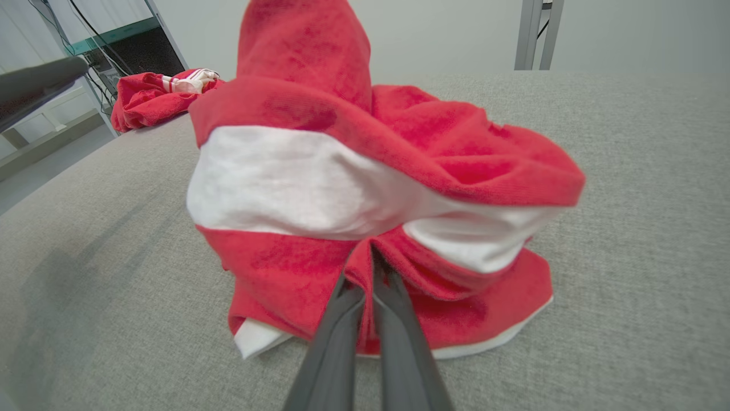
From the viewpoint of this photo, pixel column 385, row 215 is 9 centimeters away.
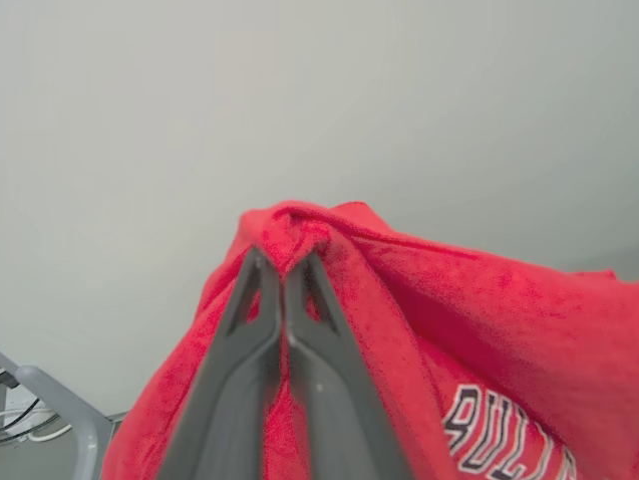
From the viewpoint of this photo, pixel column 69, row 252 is 52 centimeters away.
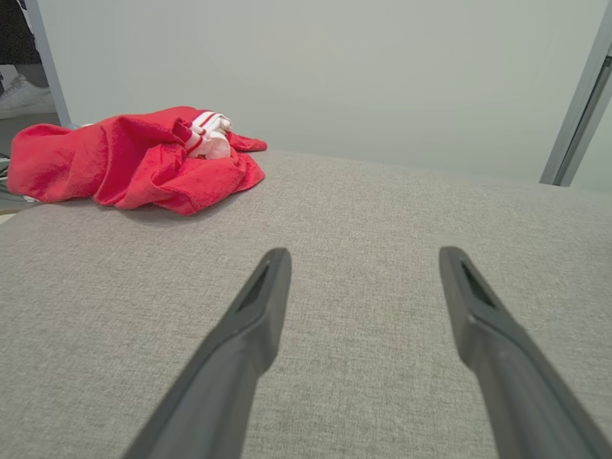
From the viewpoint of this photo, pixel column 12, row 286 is 27 centimeters away.
